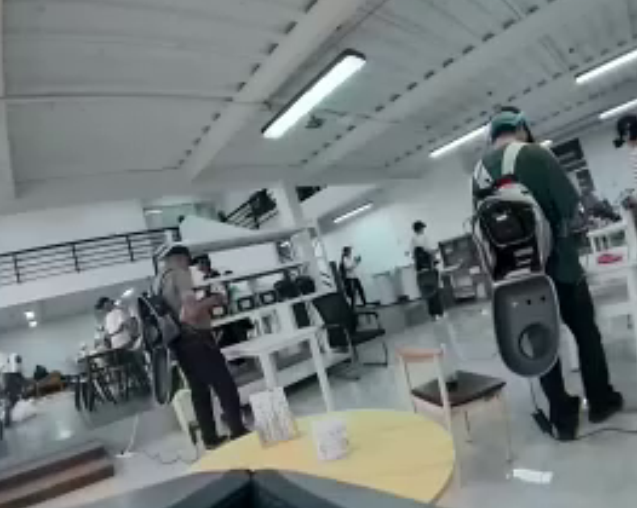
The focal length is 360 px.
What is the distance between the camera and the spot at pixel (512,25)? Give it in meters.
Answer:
3.123
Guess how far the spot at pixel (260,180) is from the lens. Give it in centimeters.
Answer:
464.7
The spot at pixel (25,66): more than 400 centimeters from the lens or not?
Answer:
no
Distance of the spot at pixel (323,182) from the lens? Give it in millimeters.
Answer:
4967
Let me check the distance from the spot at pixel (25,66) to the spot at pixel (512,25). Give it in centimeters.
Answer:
402.9
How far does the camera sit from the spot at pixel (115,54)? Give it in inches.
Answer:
82.3
